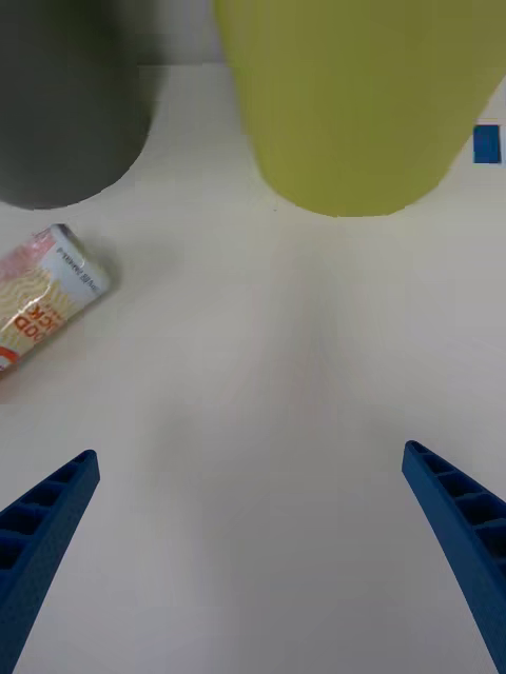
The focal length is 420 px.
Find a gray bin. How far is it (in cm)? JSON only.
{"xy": [63, 106], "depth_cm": 26.3}
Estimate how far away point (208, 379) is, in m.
0.262
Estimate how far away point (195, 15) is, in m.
0.338
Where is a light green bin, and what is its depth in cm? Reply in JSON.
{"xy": [359, 100], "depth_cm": 20.1}
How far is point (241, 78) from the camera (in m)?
0.231
